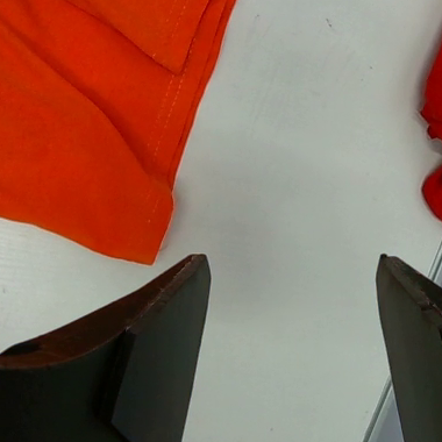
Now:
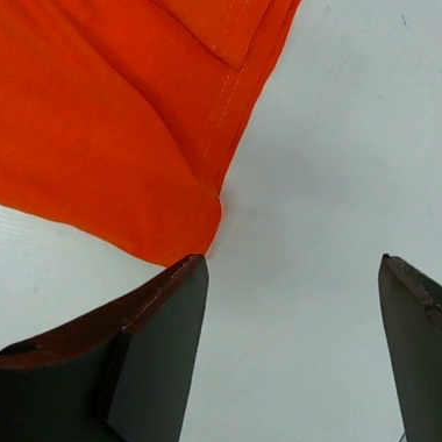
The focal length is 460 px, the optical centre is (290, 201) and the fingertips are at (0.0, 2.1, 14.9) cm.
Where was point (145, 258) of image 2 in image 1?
[106, 252]
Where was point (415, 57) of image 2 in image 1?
[344, 55]
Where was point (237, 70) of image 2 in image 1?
[179, 75]
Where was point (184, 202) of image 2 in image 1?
[138, 198]
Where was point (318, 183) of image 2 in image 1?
[264, 176]
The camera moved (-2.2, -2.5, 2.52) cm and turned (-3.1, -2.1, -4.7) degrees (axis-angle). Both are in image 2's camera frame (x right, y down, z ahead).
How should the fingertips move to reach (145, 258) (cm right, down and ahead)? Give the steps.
Match in image 1: (106, 252)
Lens distortion: small
Without the rotation = (106, 252) rotated by (3.1, 2.1, 4.7) degrees = (123, 212)
Shift in y = 212 - 258 = -46 px
Pixels from centre = 212 - 201 = 11 px
Depth = (focal length * move down - pixels from centre * move ahead) / shift = (460 * (-2.5) - 11 * 2.52) / (-46) = (-1150 - 27.72) / (-46) = -1177.72 / (-46) = 25.6 cm
Right of the camera = (x - centre x) * depth / focal length = (145 - 290) * 25.6 / 460 = -8.1 cm
Down from the camera = (y - centre y) * depth / focal length = (258 - 201) * 25.6 / 460 = 3.2 cm
From the fingertips = (right, down, depth) - fingertips = (-8.1, 3.2, 25.6) - (0.0, 2.1, 14.9) = (-8.1, 1.1, 10.7) cm
If I closed now, would that point be between the fingertips? no
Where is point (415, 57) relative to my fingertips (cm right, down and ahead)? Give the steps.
Match in image 1: (344, 55)
Lens distortion: small
Without the rotation = (344, 55) rotated by (3.1, 2.1, 4.7) degrees = (375, 32)
Shift in x = 375 - 415 = -40 px
Pixels from centre = 375 - 290 = 85 px
Depth = (focal length * move right - pixels from centre * move ahead) / shift = (460 * (-2.2) - 85 * 2.52) / (-40) = (-1012 - 214.2) / (-40) = -1226.2 / (-40) = 30.7 cm
Right of the camera = (x - centre x) * depth / focal length = (415 - 290) * 30.7 / 460 = 8.3 cm
Down from the camera = (y - centre y) * depth / focal length = (57 - 201) * 30.7 / 460 = -9.6 cm
From the fingertips = (right, down, depth) - fingertips = (8.3, -9.6, 30.7) - (0.0, 2.1, 14.9) = (8.3, -11.7, 15.8) cm
If I closed now, would that point be between the fingertips? no
